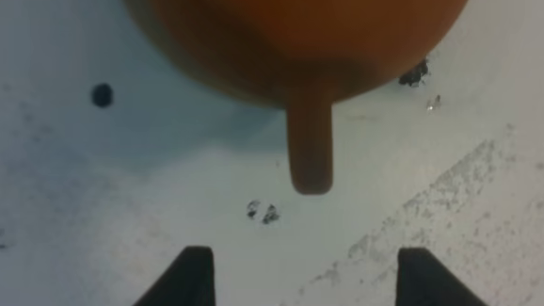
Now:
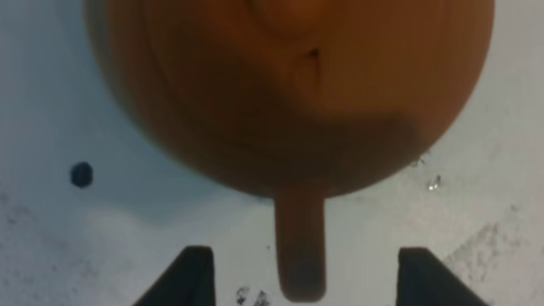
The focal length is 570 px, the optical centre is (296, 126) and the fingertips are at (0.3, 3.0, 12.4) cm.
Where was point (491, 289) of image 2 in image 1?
[487, 202]
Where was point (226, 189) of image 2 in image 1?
[237, 104]
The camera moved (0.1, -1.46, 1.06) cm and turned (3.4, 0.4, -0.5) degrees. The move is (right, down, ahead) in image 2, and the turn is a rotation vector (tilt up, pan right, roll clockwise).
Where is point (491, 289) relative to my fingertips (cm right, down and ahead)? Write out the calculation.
Same point in image 1: (487, 202)
Lens distortion: small
Corrected for the turn = (487, 202) rotated by (-3.4, -0.4, 0.5) degrees = (484, 238)
Disparity in y = 238 - 289 = -51 px
Pixels from centre = 238 - 126 = 112 px
Depth = (focal length * move down - pixels from centre * move ahead) / disparity = (570 * (-1.46) - 112 * 1.06) / (-51) = (-832.2 - 118.72) / (-51) = -950.92 / (-51) = 18.6 cm
Right of the camera = (x - centre x) * depth / focal length = (491 - 296) * 18.6 / 570 = 6.4 cm
Down from the camera = (y - centre y) * depth / focal length = (289 - 126) * 18.6 / 570 = 5.3 cm
Offset = (right, down, depth) - fingertips = (6.4, 5.3, 18.6) - (0.3, 3.0, 12.4) = (6.1, 2.3, 6.2) cm
Would the fingertips close on that exact spot? no
